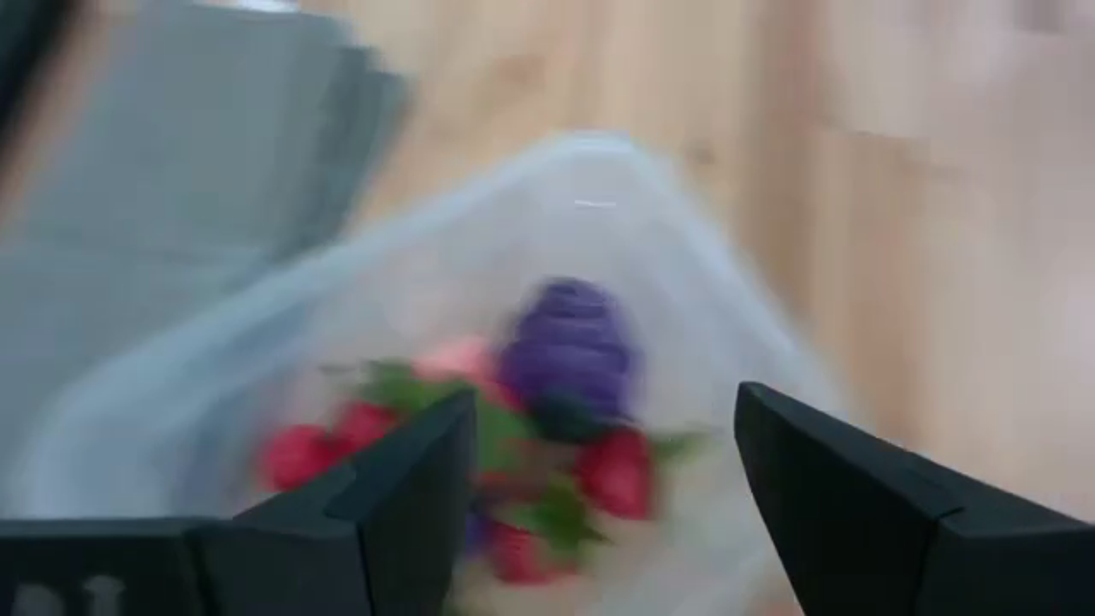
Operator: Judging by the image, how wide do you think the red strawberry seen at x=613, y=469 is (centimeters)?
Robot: 2.6
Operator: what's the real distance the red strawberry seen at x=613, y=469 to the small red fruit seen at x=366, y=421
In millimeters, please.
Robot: 82
